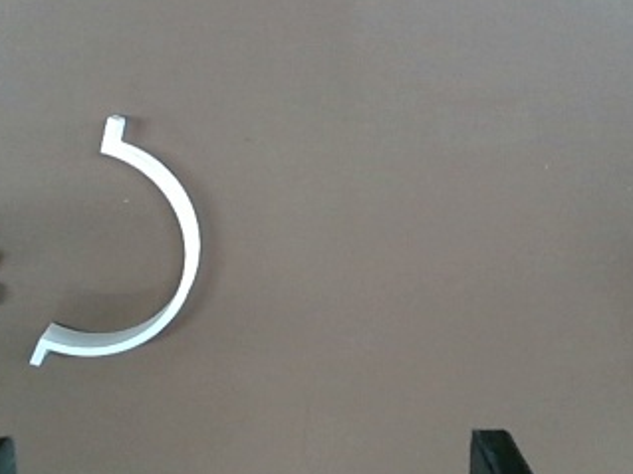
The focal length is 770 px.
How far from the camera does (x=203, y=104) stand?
0.545 meters

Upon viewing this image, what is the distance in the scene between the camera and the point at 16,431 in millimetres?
608

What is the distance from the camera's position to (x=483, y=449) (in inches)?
5.78

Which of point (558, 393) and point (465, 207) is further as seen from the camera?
point (558, 393)

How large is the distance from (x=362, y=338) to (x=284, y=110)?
7.14 inches

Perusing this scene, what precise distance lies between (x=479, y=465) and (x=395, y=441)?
48.0cm

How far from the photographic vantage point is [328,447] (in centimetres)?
61.3

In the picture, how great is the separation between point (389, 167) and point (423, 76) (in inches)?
2.75

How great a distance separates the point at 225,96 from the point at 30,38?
145 millimetres

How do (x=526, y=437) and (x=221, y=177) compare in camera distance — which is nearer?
(x=221, y=177)

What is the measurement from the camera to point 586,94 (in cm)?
54.6

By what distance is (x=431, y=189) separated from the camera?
0.563m

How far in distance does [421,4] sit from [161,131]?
0.206m

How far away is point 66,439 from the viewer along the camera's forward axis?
0.610m

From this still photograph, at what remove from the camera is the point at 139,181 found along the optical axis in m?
0.559

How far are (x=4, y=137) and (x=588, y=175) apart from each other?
16.76 inches

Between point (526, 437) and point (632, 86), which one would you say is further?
point (526, 437)

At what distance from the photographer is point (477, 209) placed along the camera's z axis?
566 millimetres

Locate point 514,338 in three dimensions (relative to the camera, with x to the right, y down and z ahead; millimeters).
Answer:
(149, 75, 592)

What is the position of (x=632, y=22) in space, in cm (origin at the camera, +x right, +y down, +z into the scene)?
(22.2, -15.1, 53.3)

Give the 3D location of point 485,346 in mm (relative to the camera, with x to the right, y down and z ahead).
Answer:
(127, 81, 593)
